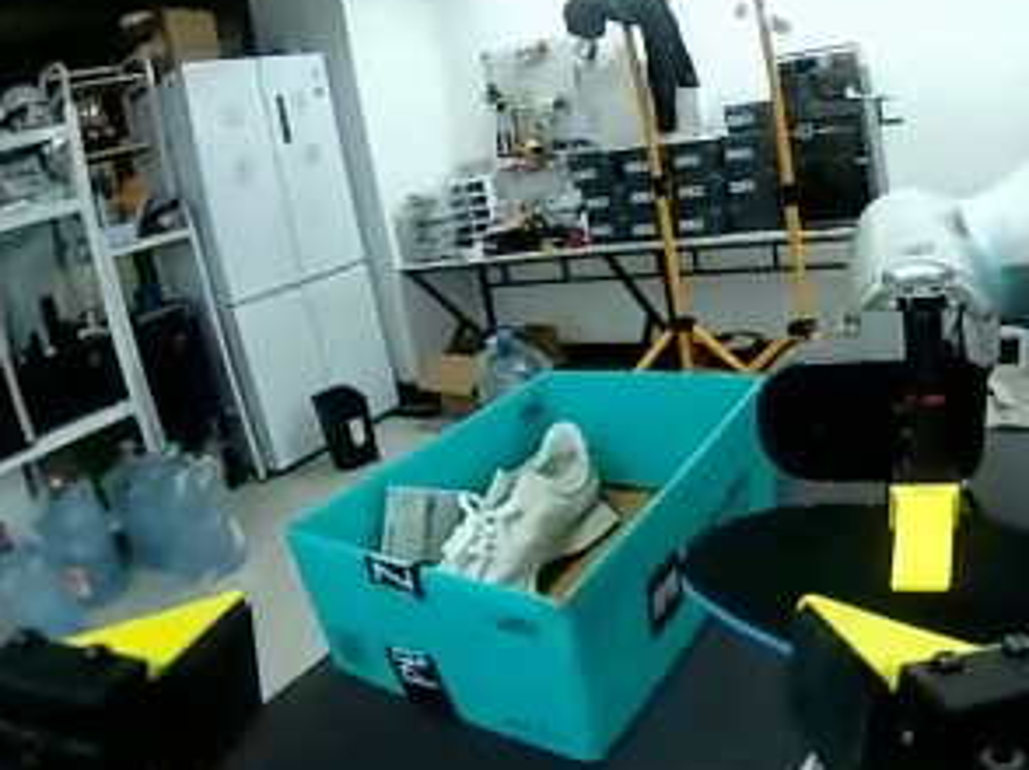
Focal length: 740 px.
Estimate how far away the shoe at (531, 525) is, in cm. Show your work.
True size ≈ 10.1 cm
Endpoints: (494, 478), (557, 557)
Apparent size = √((557 - 494)² + (557 - 478)²) = 101 px
Depth = focal length × true size / apparent size = 740 × 10.1 / 101 = 74.0 cm
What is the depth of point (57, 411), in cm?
261.5
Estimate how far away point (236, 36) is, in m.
3.801
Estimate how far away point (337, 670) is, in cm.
63.7
